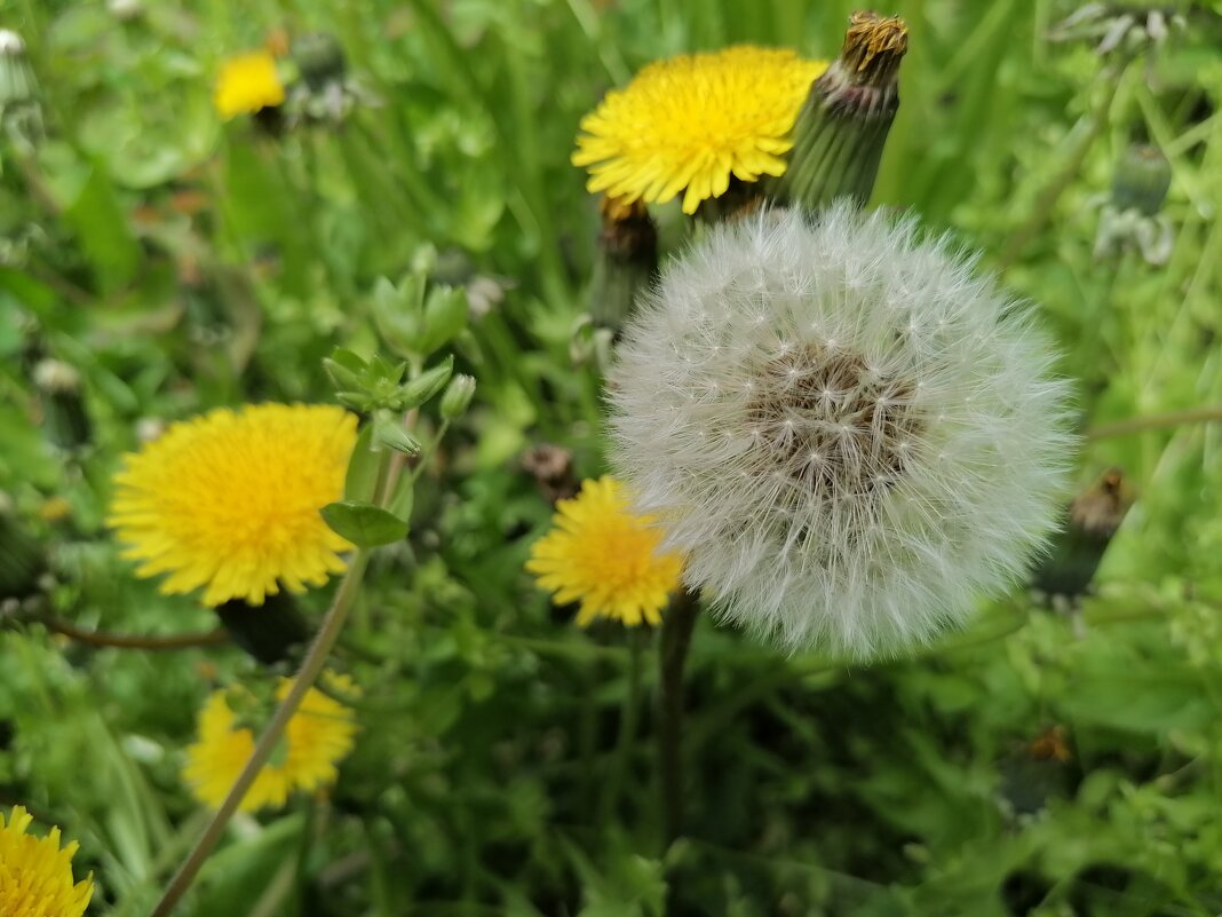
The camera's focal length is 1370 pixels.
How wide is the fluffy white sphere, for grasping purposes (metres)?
0.049
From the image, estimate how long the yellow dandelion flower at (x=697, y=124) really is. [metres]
0.033
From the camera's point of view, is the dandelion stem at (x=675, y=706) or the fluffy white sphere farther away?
dandelion stem
